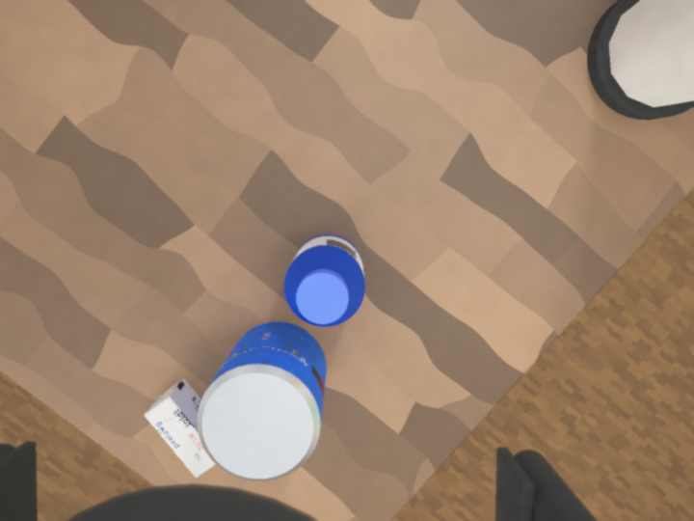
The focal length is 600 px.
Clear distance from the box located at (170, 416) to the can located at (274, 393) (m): 0.027 metres
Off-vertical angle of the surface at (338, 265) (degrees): 29 deg
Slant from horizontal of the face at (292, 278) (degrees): 60 deg
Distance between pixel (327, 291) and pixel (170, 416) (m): 0.170 metres
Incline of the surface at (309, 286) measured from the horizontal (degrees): 0 deg
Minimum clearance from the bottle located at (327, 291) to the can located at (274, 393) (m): 0.024 metres
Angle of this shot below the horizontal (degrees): 81 deg
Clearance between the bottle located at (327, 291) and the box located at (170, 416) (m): 0.116 metres
